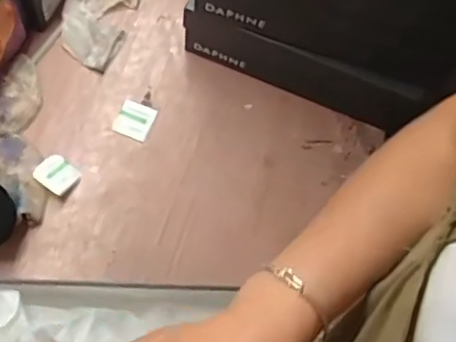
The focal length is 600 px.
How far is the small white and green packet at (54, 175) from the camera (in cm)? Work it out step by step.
Endpoints: (42, 160), (72, 189)
Physical size ≈ 5.0 cm
Apparent size = √((72 - 42)² + (189 - 160)²) = 42 px
Depth = focal length · physical size / apparent size = 600 · 5.0 / 42 = 71.4 cm
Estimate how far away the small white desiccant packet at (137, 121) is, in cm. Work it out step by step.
Endpoints: (142, 103), (126, 137)
Physical size ≈ 4.8 cm
Apparent size = √((142 - 126)² + (137 - 103)²) = 38 px
Depth = focal length · physical size / apparent size = 600 · 4.8 / 38 = 75.8 cm
